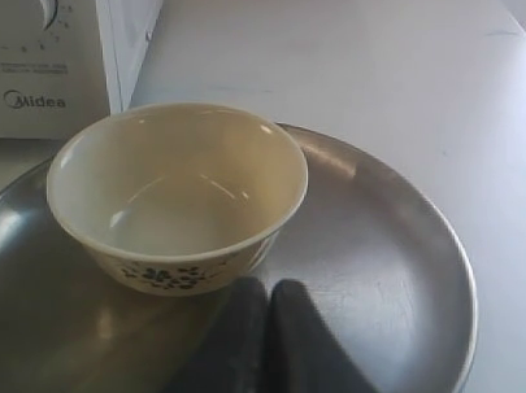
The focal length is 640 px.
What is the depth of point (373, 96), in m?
0.511
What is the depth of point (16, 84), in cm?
39.3
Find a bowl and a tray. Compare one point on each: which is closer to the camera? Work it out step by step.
Bowl: at (178, 195), depth ≈ 38.5 cm
Tray: at (48, 353), depth ≈ 29.6 cm
Comparison: 29.6 < 38.5
Closer to the camera: tray
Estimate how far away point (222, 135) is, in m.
0.383
